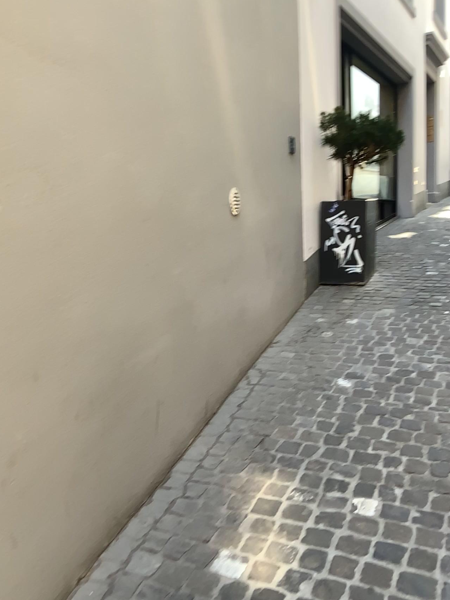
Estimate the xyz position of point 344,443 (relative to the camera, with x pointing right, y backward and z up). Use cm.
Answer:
(52, -247, -62)

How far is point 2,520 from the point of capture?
147 cm

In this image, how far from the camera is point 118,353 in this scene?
6.57ft

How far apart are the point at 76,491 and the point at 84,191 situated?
947mm

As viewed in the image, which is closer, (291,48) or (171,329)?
(171,329)

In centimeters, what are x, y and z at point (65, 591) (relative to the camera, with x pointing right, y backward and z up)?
(-49, -173, -90)

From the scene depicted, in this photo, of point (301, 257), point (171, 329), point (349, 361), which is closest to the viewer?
point (171, 329)

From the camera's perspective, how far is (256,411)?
9.30ft

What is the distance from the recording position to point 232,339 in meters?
3.13

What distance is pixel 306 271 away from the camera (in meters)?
4.94

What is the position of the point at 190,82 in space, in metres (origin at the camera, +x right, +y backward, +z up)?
(-0.16, -2.57, 0.99)

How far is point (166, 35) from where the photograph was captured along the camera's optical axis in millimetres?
2322

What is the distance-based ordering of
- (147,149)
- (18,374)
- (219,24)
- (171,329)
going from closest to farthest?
(18,374) → (147,149) → (171,329) → (219,24)

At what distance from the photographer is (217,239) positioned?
2.89 metres

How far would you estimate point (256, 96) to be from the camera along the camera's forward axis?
3500 millimetres

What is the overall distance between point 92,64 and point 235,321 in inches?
66.3

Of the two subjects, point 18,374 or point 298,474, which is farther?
point 298,474

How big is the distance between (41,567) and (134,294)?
0.94m

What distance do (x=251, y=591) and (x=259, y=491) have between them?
52 cm

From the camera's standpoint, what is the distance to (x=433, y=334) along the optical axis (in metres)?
3.73

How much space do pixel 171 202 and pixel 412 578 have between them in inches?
64.2

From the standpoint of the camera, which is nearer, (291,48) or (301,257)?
(291,48)

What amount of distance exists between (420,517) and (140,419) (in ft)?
3.48
